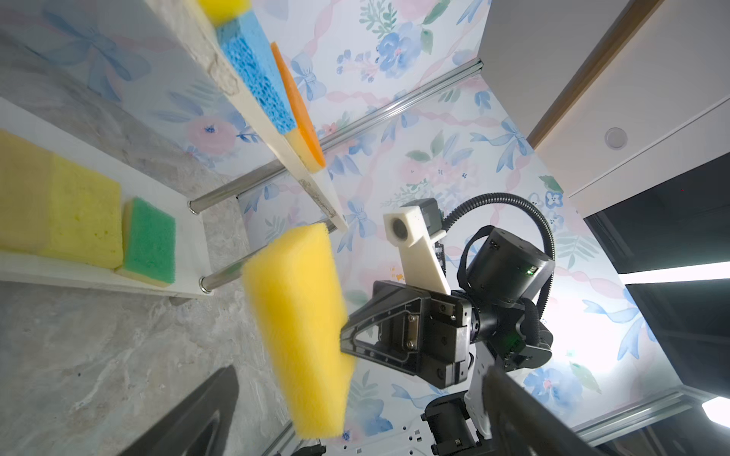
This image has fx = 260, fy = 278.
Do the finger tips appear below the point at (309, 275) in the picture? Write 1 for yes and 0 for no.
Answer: 1
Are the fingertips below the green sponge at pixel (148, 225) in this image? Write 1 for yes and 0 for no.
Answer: 1
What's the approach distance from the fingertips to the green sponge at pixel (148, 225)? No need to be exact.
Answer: approximately 29 centimeters
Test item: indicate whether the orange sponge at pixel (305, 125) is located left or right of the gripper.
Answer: left
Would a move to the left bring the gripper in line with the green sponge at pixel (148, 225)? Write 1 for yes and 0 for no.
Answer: 1
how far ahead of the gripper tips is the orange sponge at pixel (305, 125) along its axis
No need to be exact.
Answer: approximately 20 centimeters
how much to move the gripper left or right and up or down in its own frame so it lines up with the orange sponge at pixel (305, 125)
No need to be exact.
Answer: left by 5 centimeters; up by 7 centimeters
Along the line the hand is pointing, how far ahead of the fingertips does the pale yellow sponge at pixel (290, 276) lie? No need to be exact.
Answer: approximately 5 centimeters
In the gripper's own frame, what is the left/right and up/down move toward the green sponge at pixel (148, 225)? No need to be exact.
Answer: left by 31 centimeters; down by 7 centimeters
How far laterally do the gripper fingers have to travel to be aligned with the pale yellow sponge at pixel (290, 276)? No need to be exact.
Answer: left by 3 centimeters
